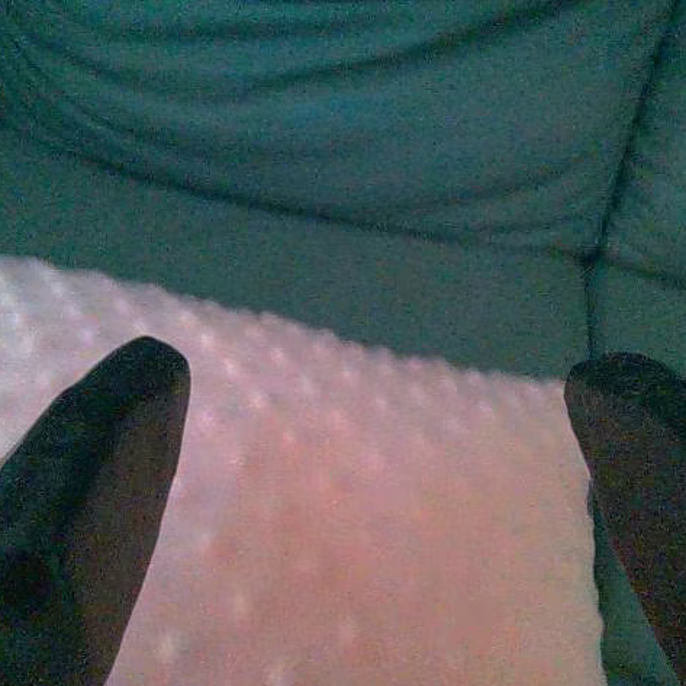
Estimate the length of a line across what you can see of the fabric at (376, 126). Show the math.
True size ≈ 45.9 cm
Edge pixels: (15, 126), (628, 126)
Size in pixels = 628 - 15 = 613 px
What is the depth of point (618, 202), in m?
0.431
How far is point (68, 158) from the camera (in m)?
0.443
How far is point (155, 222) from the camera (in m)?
0.402
